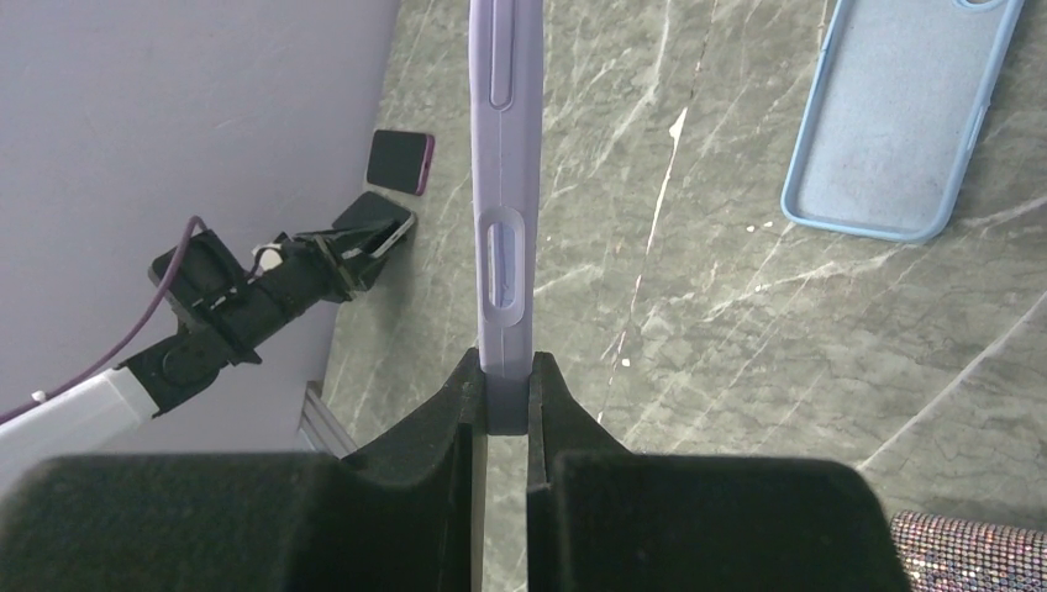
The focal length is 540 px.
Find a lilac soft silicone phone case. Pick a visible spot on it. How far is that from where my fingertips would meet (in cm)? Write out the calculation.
Where the fingertips would meet: pixel (512, 360), depth ~ 14.9 cm
Lilac soft silicone phone case: pixel (517, 135), depth ~ 9.6 cm
Ahead = object depth - fingertip depth = 9.6 - 14.9 = -5.3 cm
Right of the fingertips ~ 0.3 cm
Down from the fingertips ~ -4.7 cm
Straight-line distance = sqrt(ahead**2 + right**2 + down**2) = sqrt((-5.3)**2 + 0.3**2 + (-4.7)**2) = 7.1 cm
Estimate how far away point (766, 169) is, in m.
0.31
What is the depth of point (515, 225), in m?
0.10
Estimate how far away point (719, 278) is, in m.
0.33
